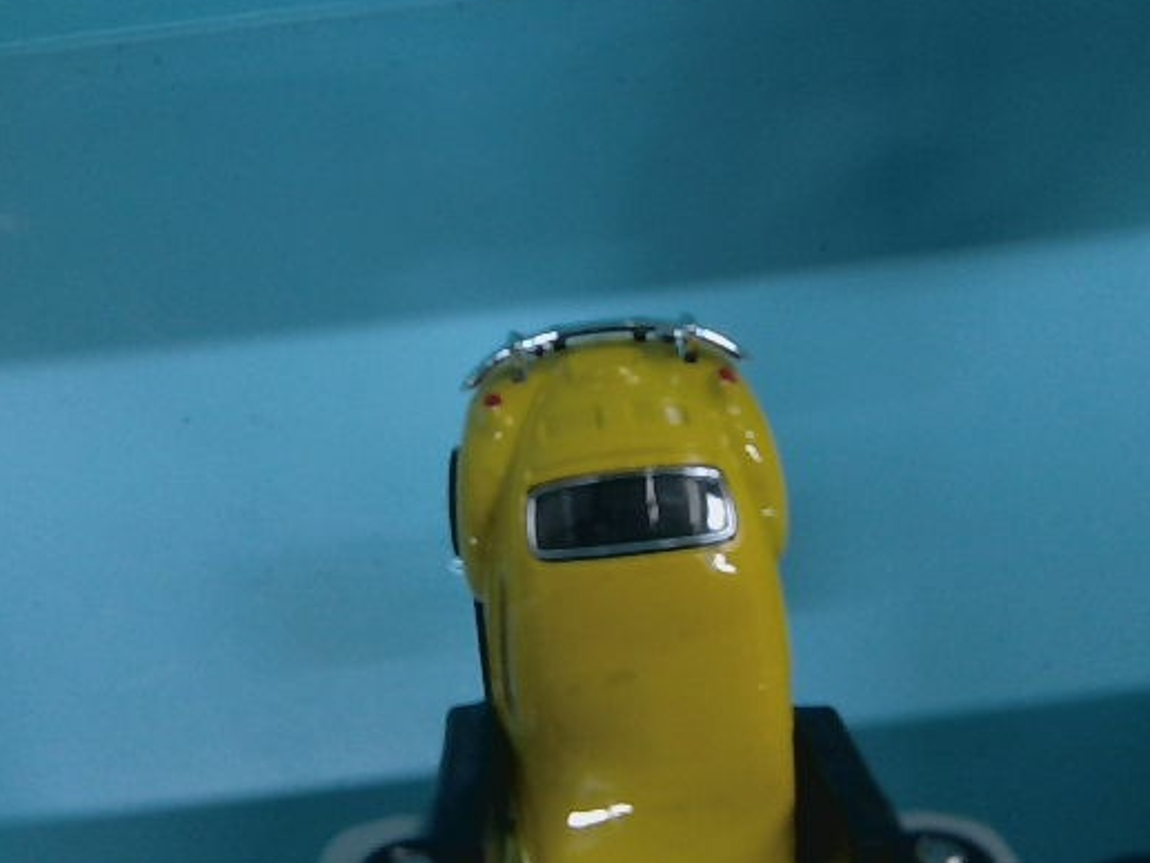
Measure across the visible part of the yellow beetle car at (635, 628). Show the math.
Actual size ≈ 4.2 cm
Edges: (482, 638), (784, 619)
Size in the image = √((784 - 482)² + (638 - 619)²) = 303 px
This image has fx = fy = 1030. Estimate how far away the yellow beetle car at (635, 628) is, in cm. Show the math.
Depth = focal length × actual size / size in the image = 1030 × 4.2 / 303 = 14.3 cm
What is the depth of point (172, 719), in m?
0.221
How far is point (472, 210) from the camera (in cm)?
20.7
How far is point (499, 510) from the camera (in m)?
0.144
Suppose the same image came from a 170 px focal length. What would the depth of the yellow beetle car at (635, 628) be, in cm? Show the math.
Depth = focal length × actual size / size in the image = 170 × 4.2 / 303 = 2.4 cm
